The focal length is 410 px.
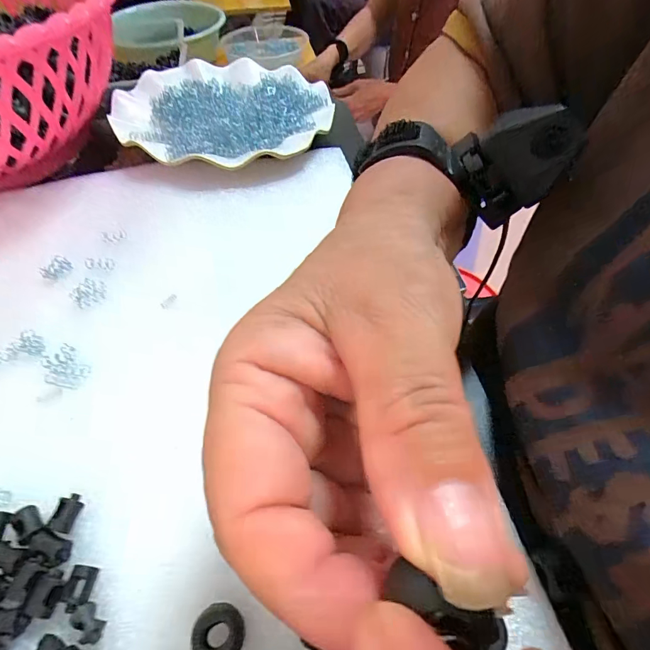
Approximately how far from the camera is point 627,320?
0.483 feet

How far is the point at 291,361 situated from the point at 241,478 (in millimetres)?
29

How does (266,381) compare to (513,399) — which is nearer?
(266,381)

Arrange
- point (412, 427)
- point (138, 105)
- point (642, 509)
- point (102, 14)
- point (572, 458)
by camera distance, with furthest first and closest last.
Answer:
point (138, 105), point (102, 14), point (572, 458), point (642, 509), point (412, 427)

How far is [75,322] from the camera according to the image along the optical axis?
0.23 m

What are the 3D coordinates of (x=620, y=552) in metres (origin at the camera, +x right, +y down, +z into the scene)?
(0.090, 0.069, 0.124)

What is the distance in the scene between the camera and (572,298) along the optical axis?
0.559 feet

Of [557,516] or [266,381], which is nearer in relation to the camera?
[266,381]

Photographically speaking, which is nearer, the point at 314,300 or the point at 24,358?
the point at 314,300

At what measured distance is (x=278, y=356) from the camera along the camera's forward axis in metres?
0.10

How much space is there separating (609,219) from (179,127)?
0.32m

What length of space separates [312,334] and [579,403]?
124 mm

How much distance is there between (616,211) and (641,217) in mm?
14

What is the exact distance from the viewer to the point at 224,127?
33.1cm

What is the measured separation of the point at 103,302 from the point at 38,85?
0.518 ft

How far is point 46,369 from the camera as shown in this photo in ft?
0.69

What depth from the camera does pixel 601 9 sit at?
197 mm

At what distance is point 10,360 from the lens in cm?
21.7

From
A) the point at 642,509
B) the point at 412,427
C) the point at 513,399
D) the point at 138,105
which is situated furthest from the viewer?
the point at 138,105

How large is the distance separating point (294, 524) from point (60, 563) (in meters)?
0.14

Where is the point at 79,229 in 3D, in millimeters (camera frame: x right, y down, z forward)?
(-171, -66, 283)

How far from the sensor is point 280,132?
342mm

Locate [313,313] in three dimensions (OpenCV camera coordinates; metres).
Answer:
(-0.003, -0.003, 0.104)
